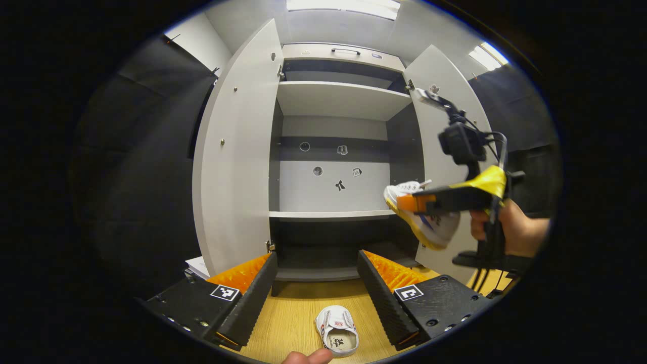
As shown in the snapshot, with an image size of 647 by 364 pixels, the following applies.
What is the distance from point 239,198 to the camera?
24.7 cm

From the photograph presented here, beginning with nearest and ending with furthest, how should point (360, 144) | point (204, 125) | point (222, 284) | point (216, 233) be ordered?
1. point (222, 284)
2. point (204, 125)
3. point (216, 233)
4. point (360, 144)

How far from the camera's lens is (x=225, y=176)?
0.198 metres

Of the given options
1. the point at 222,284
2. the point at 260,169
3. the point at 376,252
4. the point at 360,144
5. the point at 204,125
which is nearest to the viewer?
the point at 222,284

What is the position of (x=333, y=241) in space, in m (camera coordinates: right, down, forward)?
(0.047, 0.274, 0.640)

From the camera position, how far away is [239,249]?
0.222m

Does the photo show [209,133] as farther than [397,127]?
No

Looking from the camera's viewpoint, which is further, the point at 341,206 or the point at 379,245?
the point at 341,206

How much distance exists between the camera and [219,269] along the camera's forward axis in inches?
5.87

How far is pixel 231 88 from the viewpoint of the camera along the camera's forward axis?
0.170 m

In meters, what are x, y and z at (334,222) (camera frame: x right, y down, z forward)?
(0.052, 0.176, 0.640)

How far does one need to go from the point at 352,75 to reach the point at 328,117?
266 mm

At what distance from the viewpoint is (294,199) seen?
70.6 centimetres

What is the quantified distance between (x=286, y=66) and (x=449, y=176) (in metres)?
0.746

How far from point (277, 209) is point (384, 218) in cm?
45.8

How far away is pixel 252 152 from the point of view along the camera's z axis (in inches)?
12.08

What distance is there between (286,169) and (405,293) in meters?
0.681

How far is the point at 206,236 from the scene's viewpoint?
14.2 centimetres

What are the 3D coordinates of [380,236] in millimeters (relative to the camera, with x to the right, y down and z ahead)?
(261, 266, 657)

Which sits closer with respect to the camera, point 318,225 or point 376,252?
point 376,252

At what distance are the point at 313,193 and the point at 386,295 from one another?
0.648m

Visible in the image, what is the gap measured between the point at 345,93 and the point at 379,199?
551 mm

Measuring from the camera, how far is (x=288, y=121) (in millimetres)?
682
